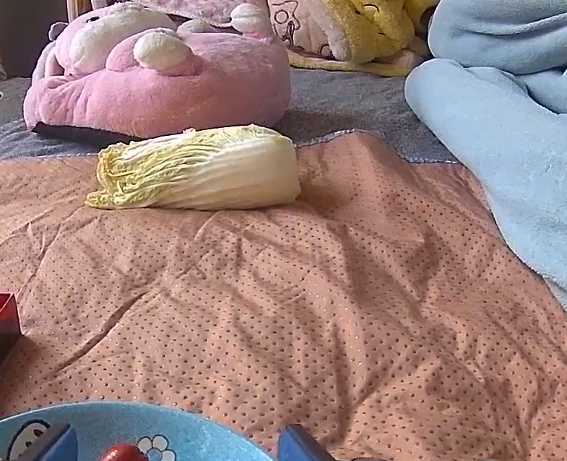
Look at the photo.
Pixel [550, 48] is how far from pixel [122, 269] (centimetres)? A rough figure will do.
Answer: Roughly 61 centimetres.
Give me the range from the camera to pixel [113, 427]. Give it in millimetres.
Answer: Roughly 255 millimetres.
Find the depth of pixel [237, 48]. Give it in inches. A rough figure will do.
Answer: It's roughly 26 inches from the lens.
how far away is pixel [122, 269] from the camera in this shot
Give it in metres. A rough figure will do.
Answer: Close to 0.41 metres.
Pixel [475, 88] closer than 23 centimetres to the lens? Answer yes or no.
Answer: No.
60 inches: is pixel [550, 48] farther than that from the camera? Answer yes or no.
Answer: No.
